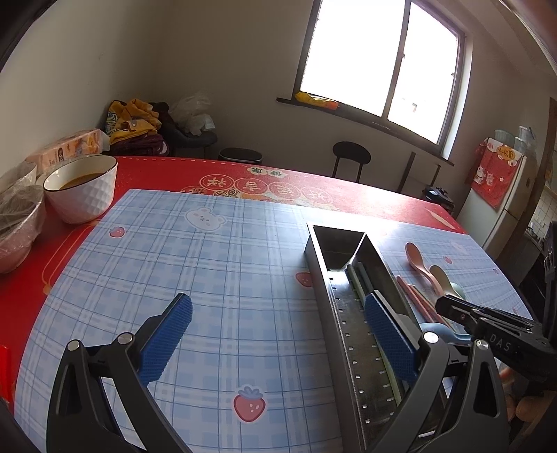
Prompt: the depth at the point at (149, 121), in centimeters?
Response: Around 68.9 centimeters.

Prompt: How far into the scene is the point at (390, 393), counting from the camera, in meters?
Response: Around 0.137 meters.

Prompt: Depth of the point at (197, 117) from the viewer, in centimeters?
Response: Around 86.7 centimeters.

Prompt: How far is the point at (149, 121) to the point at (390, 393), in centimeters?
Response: Around 103.9 centimeters.

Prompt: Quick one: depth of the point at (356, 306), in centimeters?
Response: Around 22.7 centimeters.

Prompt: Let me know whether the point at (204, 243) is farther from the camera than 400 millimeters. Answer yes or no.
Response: No.

